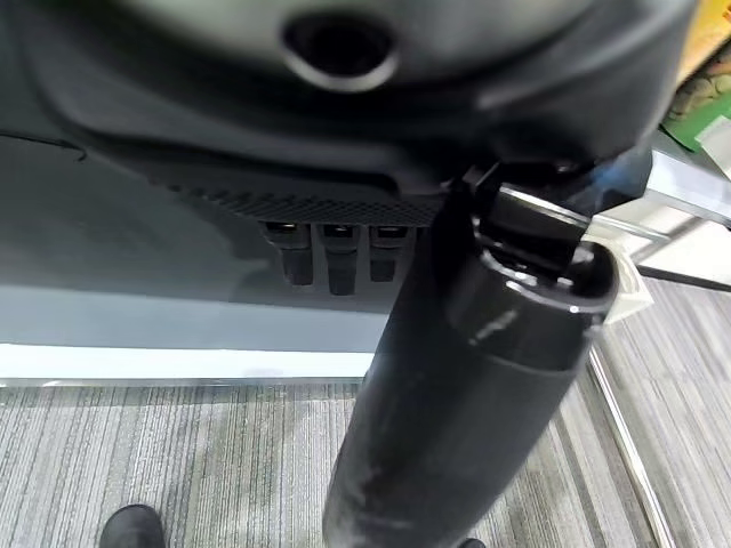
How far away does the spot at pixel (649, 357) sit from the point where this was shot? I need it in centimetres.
99.2 centimetres
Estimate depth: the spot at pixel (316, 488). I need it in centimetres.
55.4 centimetres
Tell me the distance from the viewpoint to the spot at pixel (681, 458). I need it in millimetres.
845 millimetres
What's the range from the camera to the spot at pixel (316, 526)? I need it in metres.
0.530 metres
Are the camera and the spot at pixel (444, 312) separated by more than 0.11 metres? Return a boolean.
false
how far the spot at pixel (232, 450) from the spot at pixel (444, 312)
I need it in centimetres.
59.5 centimetres
